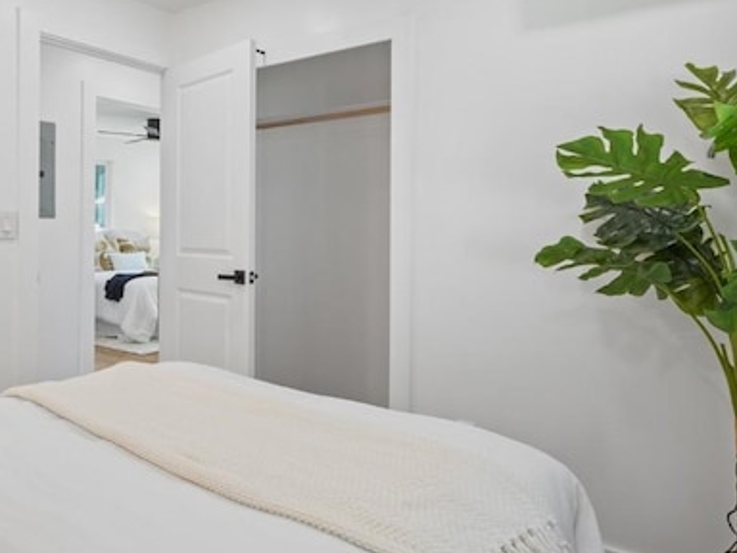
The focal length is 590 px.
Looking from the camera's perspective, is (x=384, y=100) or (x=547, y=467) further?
(x=384, y=100)

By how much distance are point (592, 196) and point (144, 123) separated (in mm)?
6018

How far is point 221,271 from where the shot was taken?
116 inches

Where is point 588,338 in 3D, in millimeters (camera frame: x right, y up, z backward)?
(781, -216, -2233)

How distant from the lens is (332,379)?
3750mm

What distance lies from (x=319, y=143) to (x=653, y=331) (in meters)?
2.23

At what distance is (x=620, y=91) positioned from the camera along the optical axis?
2.13 m

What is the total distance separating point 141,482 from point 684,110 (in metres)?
1.83

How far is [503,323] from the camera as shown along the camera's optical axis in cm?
240

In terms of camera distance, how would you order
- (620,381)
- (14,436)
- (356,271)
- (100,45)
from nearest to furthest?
(14,436), (620,381), (100,45), (356,271)

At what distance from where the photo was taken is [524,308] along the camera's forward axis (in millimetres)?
2346

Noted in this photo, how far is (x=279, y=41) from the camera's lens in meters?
2.92

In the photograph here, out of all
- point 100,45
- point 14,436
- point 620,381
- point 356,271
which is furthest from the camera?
point 356,271

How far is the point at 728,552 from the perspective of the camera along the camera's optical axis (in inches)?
73.5

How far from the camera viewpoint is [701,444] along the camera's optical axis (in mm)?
2082

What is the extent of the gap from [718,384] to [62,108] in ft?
13.2

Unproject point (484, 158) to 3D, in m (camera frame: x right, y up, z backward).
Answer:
(0.46, 0.48, -2.40)

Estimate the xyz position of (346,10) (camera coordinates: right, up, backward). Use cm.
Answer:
(-11, 126, -271)

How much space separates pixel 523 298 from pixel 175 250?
1896 millimetres

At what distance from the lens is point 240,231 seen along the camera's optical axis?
9.28 feet

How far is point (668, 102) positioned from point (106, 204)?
6.51 meters

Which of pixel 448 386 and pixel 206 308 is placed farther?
pixel 206 308
